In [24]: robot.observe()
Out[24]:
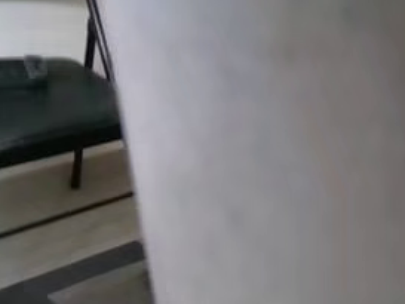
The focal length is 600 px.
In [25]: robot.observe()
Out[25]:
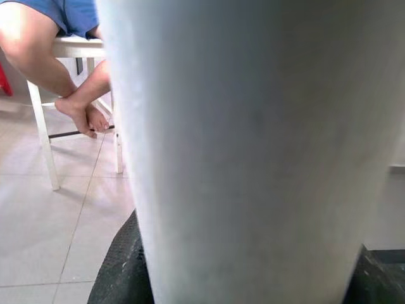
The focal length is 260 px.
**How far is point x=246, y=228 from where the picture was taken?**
2.1 inches

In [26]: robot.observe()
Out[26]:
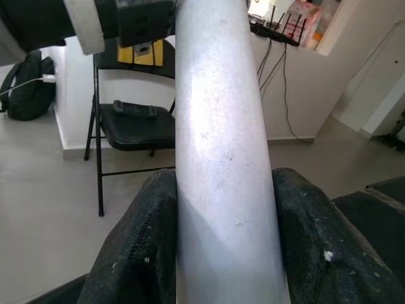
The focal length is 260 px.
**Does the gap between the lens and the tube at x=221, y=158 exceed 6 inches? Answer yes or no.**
no

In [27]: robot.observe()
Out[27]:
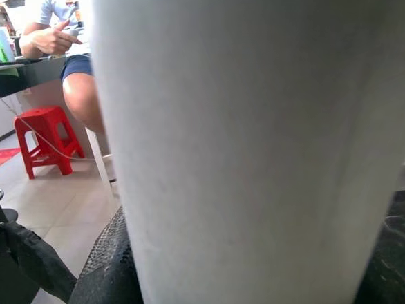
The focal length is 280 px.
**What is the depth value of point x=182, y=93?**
1.8 inches

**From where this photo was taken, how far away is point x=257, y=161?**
1.9 inches

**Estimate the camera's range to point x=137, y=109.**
1.9 inches

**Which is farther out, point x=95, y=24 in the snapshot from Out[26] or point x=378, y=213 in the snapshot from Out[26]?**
point x=378, y=213 in the snapshot from Out[26]

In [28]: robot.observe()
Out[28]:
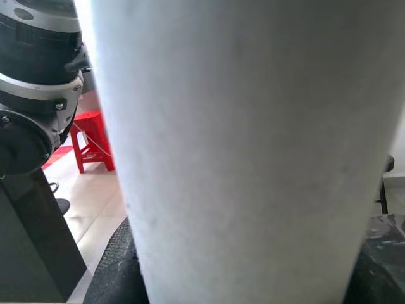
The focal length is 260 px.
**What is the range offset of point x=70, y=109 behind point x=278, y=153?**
7.1 inches

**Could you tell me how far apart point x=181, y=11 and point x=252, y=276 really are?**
2.1 inches

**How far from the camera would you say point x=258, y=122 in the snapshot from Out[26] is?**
3.6 inches

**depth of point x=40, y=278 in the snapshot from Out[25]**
37.5 inches

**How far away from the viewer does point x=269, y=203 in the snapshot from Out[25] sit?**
2.0 inches

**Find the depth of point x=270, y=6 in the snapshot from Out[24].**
1.7 inches

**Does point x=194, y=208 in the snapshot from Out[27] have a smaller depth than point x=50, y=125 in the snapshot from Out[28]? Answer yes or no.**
yes

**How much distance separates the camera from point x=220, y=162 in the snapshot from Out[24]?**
1.9 inches

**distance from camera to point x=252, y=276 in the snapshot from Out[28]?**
2.2 inches

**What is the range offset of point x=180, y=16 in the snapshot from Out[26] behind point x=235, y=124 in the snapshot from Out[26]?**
1.1 inches

